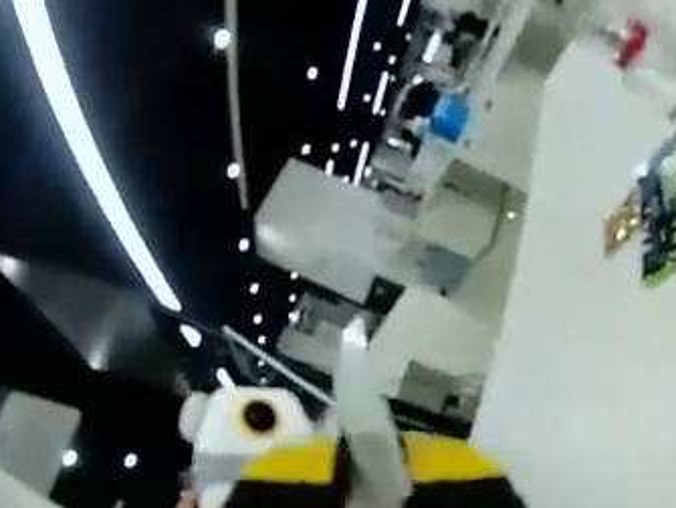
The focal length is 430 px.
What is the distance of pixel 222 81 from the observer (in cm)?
337.7

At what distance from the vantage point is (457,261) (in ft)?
14.589

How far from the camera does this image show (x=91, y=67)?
6.875 ft

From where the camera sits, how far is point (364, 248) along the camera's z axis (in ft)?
15.681

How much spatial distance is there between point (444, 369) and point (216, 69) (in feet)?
9.524

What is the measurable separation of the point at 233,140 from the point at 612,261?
12.862ft

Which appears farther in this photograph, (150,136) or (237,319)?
(237,319)

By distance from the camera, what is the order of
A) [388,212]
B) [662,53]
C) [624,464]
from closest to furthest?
[662,53] < [624,464] < [388,212]

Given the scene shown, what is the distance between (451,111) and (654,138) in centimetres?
279.1

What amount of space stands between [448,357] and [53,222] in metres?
2.580

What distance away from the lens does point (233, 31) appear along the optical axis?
2748mm

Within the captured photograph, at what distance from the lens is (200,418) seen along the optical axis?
0.792 feet

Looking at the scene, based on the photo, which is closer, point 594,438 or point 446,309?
point 594,438

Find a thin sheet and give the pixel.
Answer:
[360,426]

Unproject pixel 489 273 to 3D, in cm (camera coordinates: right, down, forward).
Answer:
(130.4, 16.8, 349.2)

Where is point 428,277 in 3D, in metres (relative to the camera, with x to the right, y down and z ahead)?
(1.019, 0.262, 4.682)

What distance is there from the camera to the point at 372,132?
5.097 m

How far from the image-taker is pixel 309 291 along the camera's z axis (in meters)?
5.363
